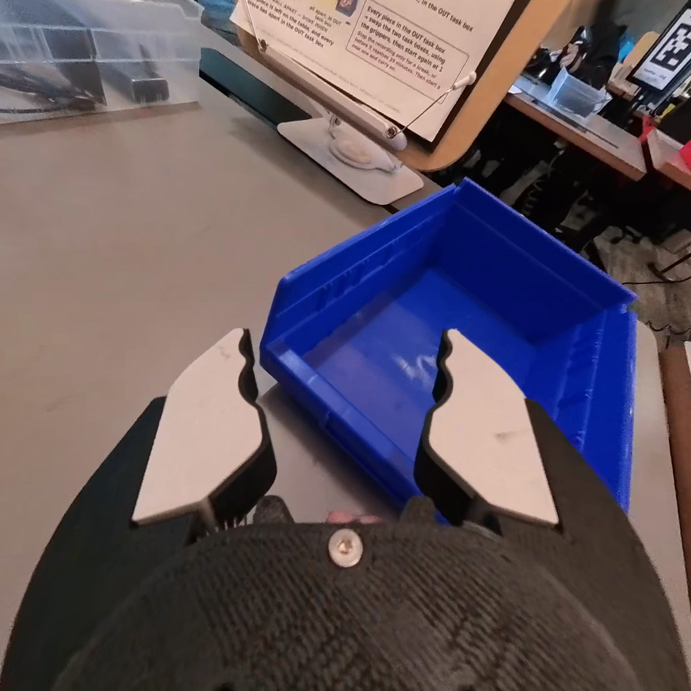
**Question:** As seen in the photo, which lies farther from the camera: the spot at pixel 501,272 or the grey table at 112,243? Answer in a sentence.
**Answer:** The spot at pixel 501,272 is further away.

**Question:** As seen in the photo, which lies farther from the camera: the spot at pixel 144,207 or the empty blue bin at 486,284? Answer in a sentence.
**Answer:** The empty blue bin at 486,284 is further away.

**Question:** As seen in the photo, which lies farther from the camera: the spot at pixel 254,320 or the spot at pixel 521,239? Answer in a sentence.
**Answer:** The spot at pixel 521,239 is further away.

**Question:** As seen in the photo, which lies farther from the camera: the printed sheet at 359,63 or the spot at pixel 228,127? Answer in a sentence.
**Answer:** The spot at pixel 228,127 is further away.

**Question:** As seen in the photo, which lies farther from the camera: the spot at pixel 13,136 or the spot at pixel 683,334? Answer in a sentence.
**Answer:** The spot at pixel 683,334 is further away.

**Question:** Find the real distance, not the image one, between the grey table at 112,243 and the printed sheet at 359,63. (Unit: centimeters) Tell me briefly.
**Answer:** About 32.2 centimetres.

